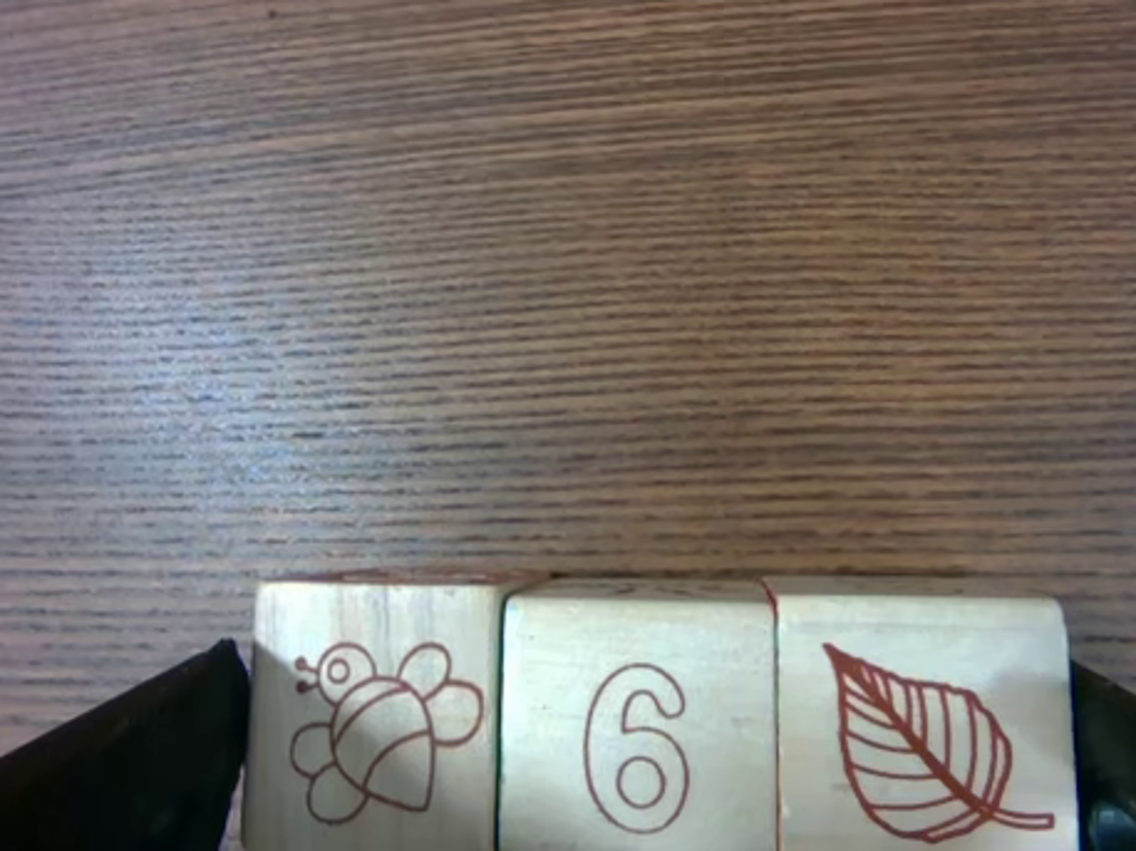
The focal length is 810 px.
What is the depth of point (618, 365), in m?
0.124
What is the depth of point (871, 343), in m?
0.121
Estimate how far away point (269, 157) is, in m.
0.136
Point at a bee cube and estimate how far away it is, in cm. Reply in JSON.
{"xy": [378, 653], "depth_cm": 8.2}
